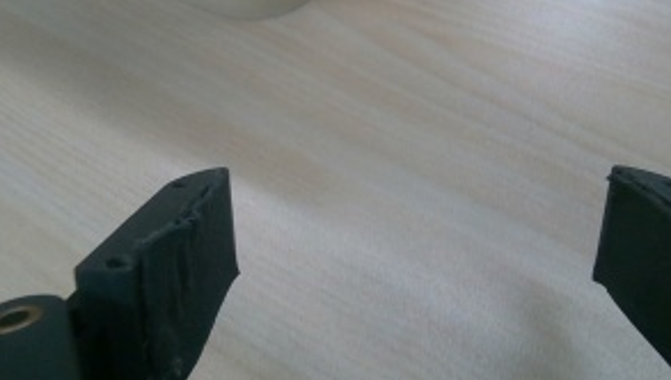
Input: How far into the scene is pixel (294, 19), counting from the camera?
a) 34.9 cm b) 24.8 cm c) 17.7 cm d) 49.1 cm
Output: c) 17.7 cm
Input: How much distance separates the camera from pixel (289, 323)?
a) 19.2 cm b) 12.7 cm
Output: b) 12.7 cm
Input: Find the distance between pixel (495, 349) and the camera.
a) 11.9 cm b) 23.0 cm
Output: a) 11.9 cm
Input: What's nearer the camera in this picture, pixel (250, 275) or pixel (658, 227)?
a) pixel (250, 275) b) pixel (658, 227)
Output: b) pixel (658, 227)
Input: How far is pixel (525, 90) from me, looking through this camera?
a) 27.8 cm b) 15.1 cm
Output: b) 15.1 cm
